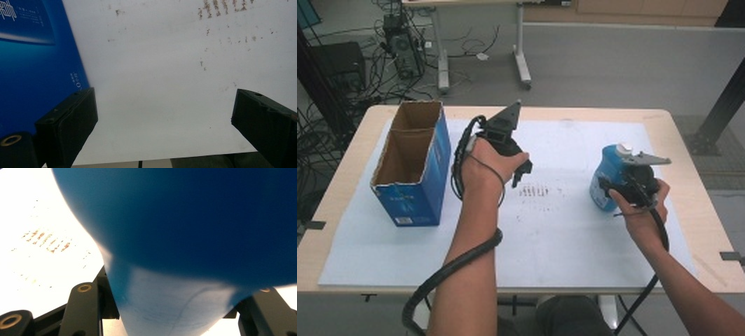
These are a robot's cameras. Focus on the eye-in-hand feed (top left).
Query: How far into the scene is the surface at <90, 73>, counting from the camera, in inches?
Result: I'd say 9.9in.
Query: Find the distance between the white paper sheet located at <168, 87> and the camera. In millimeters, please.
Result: It's roughly 241mm from the lens.
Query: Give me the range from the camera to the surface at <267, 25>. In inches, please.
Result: I'd say 7.9in.
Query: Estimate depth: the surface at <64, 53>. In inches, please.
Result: That's 8.3in.
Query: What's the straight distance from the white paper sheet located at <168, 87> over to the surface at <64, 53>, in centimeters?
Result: About 15.8cm apart.
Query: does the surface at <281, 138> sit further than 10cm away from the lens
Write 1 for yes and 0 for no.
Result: 0
